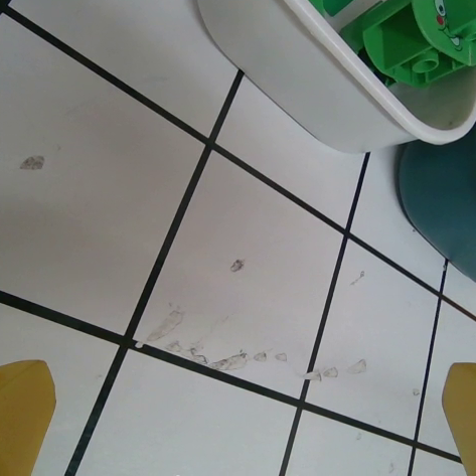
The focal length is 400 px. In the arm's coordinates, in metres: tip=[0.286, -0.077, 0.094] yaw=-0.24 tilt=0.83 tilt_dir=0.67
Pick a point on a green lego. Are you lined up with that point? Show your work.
Green lego: at (418, 37)
Where the gripper would land if it went straight down: (132, 347)
Offset right in the image ≈ 0.116 m
Offset up in the image ≈ 0.149 m
Image right, in the arm's axes = (cos(yaw), sin(yaw)) = (cos(-0.24), sin(-0.24)) = (0.971, -0.238)
Image up, in the arm's axes = (-sin(yaw), cos(yaw)) = (0.238, 0.971)
Move = offset right × image right + offset up × image up = 0.116 × (0.971, -0.238) + 0.149 × (0.238, 0.971) = (0.148, 0.117) m
New position = tip + move = (0.286, -0.077) + (0.148, 0.117) = (0.434, 0.040) m
Distance to move = √(0.148² + 0.117²) = 0.189 m
Lined up (within 0.02 m)? 0.189 ≥ 0.02, so no
